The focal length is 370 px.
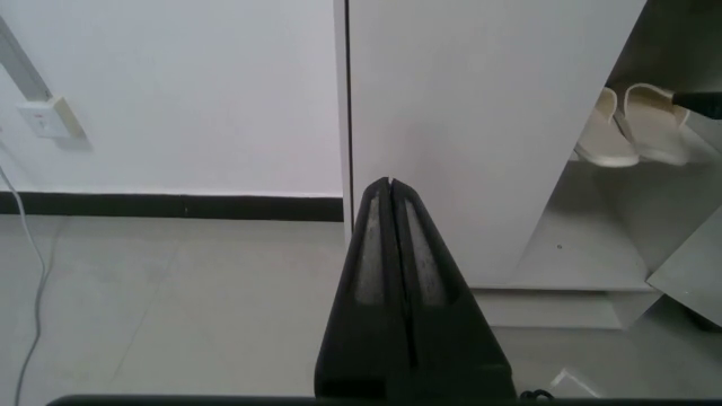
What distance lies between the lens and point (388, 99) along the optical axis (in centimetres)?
29.6

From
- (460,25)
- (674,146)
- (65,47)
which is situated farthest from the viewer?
(65,47)

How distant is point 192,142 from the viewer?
59.9 centimetres

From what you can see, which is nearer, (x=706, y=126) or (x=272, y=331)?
(x=706, y=126)

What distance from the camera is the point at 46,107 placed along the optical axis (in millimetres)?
543

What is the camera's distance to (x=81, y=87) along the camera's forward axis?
542mm

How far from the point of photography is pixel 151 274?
630 millimetres

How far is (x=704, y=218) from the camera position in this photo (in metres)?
0.407

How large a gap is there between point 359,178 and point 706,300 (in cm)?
46.9

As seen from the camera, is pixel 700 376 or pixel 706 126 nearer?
pixel 706 126

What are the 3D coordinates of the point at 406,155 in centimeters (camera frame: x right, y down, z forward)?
(4.5, -4.8, 33.3)

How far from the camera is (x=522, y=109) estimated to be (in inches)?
11.78

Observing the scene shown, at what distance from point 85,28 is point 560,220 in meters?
0.724

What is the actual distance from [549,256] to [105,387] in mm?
656

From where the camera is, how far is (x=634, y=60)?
0.481 m

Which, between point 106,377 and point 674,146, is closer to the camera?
point 674,146

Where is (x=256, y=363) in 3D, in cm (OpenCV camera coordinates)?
(-14.6, 22.8, 53.4)

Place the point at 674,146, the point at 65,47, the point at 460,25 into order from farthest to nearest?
1. the point at 65,47
2. the point at 674,146
3. the point at 460,25

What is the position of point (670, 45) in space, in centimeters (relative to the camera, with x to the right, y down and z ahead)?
(39.8, -20.6, 45.7)

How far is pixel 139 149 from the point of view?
0.611 meters

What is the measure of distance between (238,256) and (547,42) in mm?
560

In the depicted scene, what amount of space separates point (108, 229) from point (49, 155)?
0.521ft

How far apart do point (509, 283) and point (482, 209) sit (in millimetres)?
157
